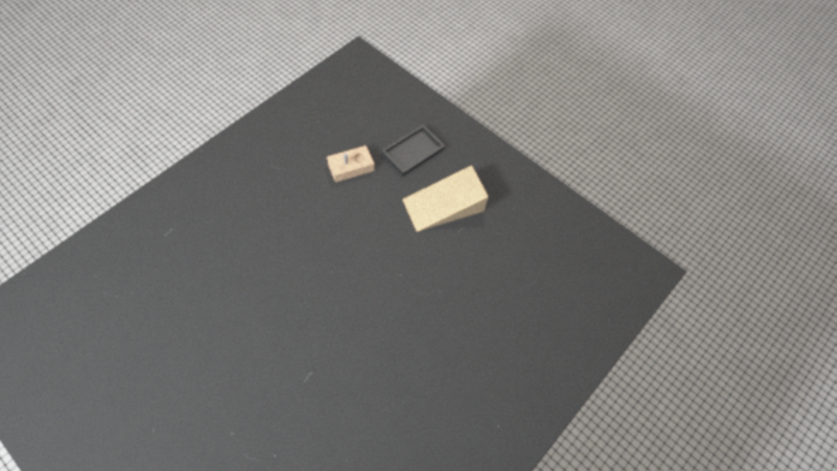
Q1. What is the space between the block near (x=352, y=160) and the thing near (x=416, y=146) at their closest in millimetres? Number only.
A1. 27

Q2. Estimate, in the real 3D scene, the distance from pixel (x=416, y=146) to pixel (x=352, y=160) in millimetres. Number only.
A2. 134

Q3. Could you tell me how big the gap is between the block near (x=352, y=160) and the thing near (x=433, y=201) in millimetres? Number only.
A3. 84

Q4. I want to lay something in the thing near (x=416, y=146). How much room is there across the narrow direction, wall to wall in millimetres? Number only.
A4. 56

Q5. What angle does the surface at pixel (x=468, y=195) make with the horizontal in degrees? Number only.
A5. 20

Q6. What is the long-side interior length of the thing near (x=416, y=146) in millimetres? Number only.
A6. 96

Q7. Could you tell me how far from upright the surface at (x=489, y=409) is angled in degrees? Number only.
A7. 90

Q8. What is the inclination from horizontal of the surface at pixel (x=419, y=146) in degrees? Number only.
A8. 1

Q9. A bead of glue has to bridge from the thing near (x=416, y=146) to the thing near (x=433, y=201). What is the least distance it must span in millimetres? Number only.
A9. 48

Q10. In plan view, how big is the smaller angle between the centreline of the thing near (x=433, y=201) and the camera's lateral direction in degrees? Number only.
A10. 21

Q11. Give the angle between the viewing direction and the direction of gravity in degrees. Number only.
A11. 29

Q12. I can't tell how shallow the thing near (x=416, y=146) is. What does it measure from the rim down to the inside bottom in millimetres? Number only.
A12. 8

